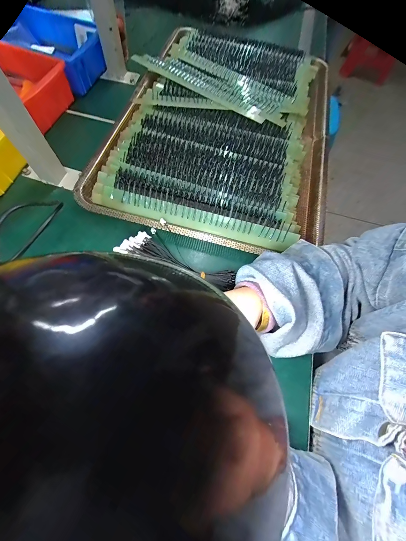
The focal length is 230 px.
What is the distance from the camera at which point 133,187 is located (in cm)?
33.9

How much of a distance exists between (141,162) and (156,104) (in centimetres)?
14.4

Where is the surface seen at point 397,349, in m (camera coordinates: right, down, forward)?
(0.173, 0.070, 0.201)

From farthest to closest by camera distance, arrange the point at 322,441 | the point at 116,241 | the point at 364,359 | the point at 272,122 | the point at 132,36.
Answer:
the point at 132,36 → the point at 272,122 → the point at 116,241 → the point at 322,441 → the point at 364,359

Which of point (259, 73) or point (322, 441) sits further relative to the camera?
point (259, 73)

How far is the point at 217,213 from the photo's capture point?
331 millimetres

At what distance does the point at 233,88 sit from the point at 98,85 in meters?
0.295

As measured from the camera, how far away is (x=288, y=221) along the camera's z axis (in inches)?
13.76

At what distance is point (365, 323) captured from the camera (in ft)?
0.886

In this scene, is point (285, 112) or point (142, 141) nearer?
point (142, 141)

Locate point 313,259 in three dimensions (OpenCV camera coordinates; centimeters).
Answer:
(13.3, -1.3, 27.2)

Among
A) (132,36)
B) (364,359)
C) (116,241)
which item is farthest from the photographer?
(132,36)

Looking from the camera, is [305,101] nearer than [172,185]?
No

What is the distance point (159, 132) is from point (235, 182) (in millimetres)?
159

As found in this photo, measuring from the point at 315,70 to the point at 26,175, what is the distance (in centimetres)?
63.7

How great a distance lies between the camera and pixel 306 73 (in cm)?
49.3

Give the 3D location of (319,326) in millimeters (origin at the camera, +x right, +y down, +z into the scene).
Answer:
(122, 58, 237)

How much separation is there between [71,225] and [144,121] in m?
0.223

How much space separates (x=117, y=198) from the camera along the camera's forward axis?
34.0 centimetres

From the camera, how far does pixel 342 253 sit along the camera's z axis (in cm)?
28.5

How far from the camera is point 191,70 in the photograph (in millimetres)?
452

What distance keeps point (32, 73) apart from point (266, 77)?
452 mm

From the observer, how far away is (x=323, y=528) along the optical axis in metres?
0.168
